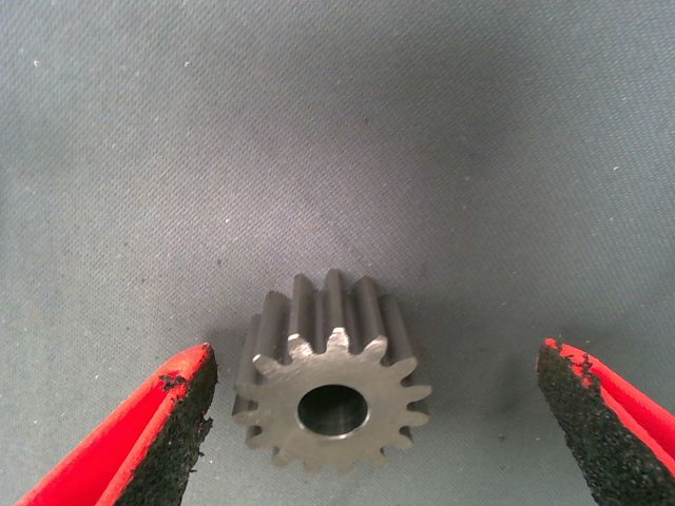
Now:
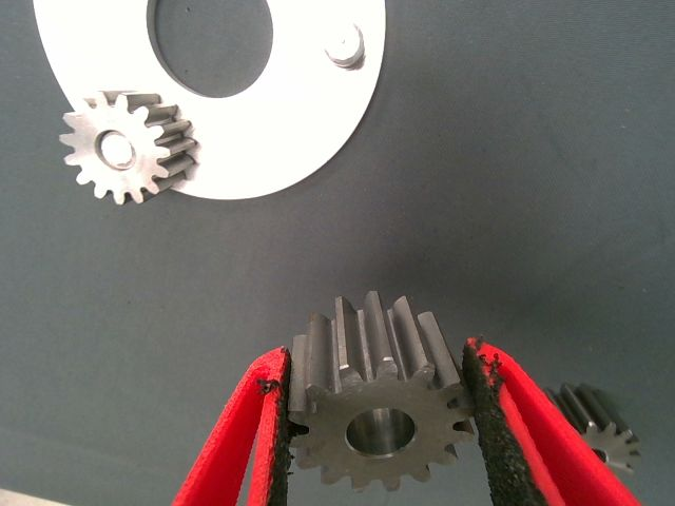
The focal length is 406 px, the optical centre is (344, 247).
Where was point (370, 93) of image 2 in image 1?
out of view
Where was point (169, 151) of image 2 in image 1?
out of view
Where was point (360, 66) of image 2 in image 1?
out of view
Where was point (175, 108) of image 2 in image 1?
out of view
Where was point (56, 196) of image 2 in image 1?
out of view
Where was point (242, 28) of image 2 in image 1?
out of view
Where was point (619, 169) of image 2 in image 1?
[446, 274]
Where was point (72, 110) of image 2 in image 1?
out of view
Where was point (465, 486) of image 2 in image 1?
out of view
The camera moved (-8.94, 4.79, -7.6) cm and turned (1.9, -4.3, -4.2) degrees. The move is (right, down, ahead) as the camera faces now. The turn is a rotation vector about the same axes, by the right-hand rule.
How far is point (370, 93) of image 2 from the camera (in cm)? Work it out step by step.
In image 1: out of view, so can't triangulate
Estimated depth ~ 16.4 cm
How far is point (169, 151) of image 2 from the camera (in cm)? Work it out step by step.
In image 1: out of view, so can't triangulate
Estimated depth ~ 14.7 cm
